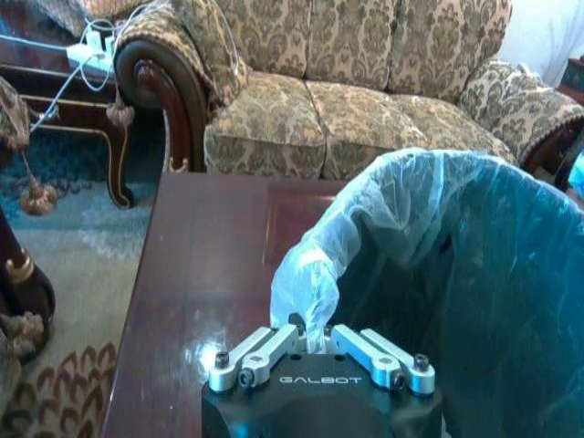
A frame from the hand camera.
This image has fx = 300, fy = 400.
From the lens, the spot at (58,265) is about 118 centimetres away.
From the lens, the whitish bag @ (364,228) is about 23 centimetres away.
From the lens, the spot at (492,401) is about 27 centimetres away.
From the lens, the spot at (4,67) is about 108 centimetres away.
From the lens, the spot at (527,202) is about 23 centimetres away.
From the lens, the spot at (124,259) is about 125 centimetres away.
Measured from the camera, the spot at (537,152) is 154 centimetres away.
